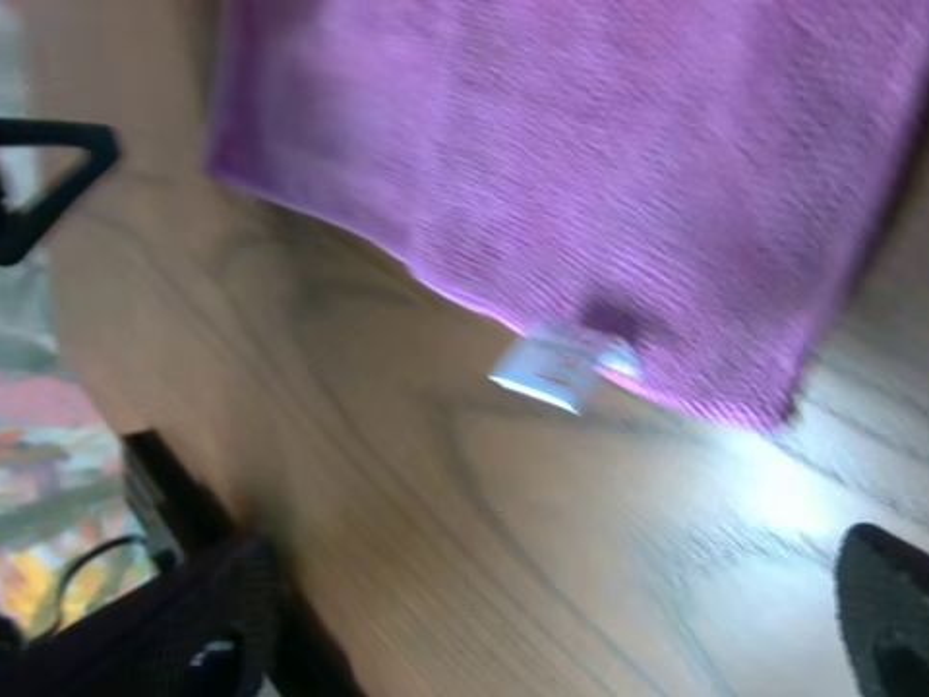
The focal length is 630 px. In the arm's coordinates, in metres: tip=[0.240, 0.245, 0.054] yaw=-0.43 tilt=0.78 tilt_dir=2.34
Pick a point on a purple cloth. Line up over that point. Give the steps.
Purple cloth: at (618, 161)
Going straight down, the gripper lands at: (749, 462)
Error right in the picture: about -0.036 m
Error up in the picture: about 0.069 m
Picture right, in the arm's axes = (cos(yaw), sin(yaw)) = (cos(-0.43), sin(-0.43)) = (0.909, -0.417)
Picture up, in the arm's axes = (-sin(yaw), cos(yaw)) = (0.417, 0.909)
Move = error right * picture right + error up * picture up = -0.036 * (0.909, -0.417) + 0.069 * (0.417, 0.909) = (-0.004, 0.078) m
Goal = tip + move = (0.240, 0.245) + (-0.004, 0.078) = (0.236, 0.323) m
Length of the move = sqrt((-0.004)^2 + 0.078^2) = 0.078 m
Lined up before moving (within 0.02 m)? 0.078 >= 0.02, so no
